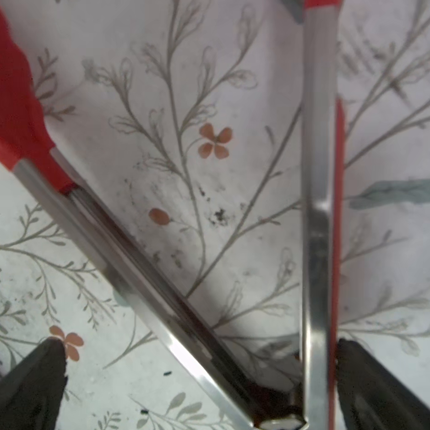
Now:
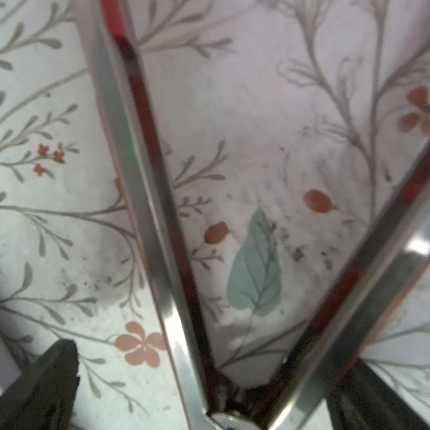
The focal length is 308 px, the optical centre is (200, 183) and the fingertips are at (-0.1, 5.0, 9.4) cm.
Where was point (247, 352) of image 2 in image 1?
[138, 341]
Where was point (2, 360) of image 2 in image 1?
out of view
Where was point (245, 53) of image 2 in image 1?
[85, 115]
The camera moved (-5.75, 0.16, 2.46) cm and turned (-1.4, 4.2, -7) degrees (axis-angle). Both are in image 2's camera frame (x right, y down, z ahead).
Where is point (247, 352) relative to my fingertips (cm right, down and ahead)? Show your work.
In image 1: (138, 341)
Lens distortion: small
Without the rotation = (138, 341) rotated by (1.4, -4.2, 7) degrees = (96, 325)
Disparity in x = 96 - 247 = -151 px
Pixels from centre = 96 - 200 = -104 px
Depth = (focal length * move right - pixels from centre * move ahead) / disparity = (308 * (-5.75) - (-104) * 2.46) / (-151) = (-1771 - (-255.84)) / (-151) = -1515.16 / (-151) = 10.0 cm
Right of the camera ~ 1.5 cm
Down from the camera ~ 5.1 cm
Offset = (right, down, depth) - fingertips = (1.5, 5.1, 10.0) - (-0.1, 5.0, 9.4) = (1.6, 0.1, 0.6) cm
Is that point where the fingertips would close? yes
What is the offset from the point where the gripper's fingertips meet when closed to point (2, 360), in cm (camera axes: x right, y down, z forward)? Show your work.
In image 1: out of view, so can't triangulate
Depth ~ 11.1 cm
Right of the camera ~ -7.2 cm
Down from the camera ~ 6.0 cm
Offset = (right, down, depth) - fingertips = (-7.2, 6.0, 11.1) - (-0.1, 5.0, 9.4) = (-7.1, 1.0, 1.7) cm
Is that point where the fingertips would close? no
